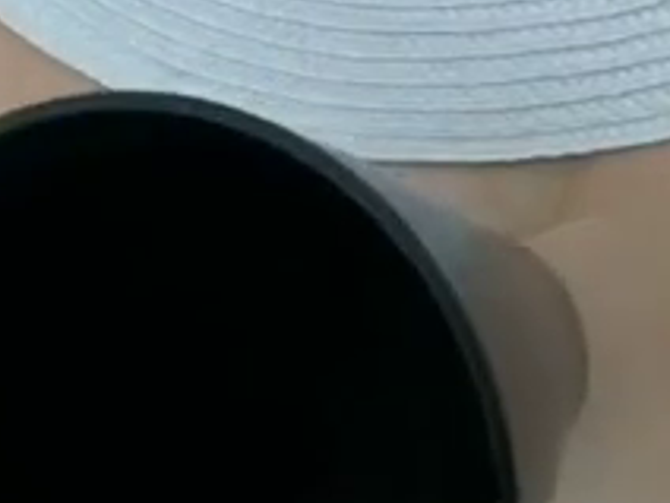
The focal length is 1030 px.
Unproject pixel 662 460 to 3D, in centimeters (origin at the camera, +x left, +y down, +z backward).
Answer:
(-6.8, 4.3, -20.3)

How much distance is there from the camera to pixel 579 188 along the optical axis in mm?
211

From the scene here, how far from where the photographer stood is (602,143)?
206 millimetres

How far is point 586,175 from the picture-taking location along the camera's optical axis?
210 millimetres

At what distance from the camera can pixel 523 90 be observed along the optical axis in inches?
8.35

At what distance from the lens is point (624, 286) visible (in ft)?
0.679

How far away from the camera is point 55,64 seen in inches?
10.19

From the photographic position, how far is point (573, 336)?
20.4cm

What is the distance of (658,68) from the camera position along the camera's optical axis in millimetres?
201

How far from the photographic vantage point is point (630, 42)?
0.203 m
